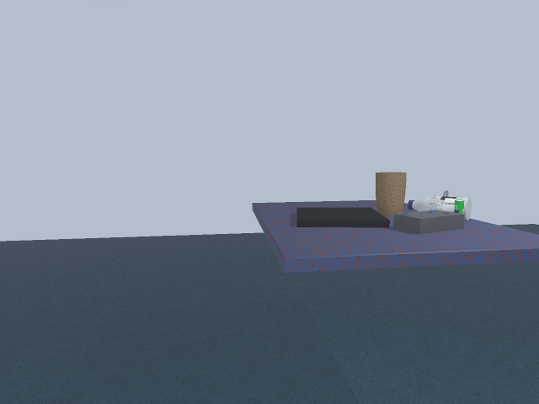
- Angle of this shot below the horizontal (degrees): 7 deg
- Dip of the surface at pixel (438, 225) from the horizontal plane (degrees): 90 deg
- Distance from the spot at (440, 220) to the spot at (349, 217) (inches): 8.9 in
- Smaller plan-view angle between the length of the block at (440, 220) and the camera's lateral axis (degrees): 26 deg
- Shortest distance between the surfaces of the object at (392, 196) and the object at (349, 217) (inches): 0.6 in
